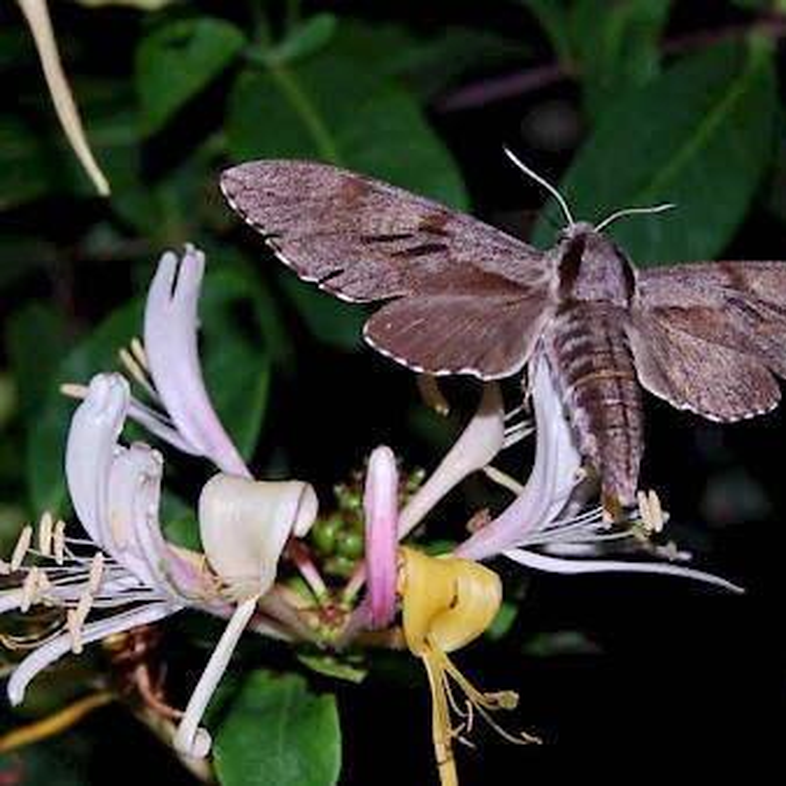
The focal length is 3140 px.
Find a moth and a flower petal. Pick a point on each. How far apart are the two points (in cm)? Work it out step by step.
Moth: at (566, 305), depth ≈ 33.2 cm
Flower petal: at (184, 359), depth ≈ 33.6 cm
Offset across the image ≈ 4.1 cm
Depth offset = 33.6 - 33.2 = 0.4 cm
Total distance = √(offset across the image² + depth offset²) = √(4.1² + 0.4²) = 4.1 cm
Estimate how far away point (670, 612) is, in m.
0.416
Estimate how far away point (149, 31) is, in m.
0.396
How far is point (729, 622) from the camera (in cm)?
42.4
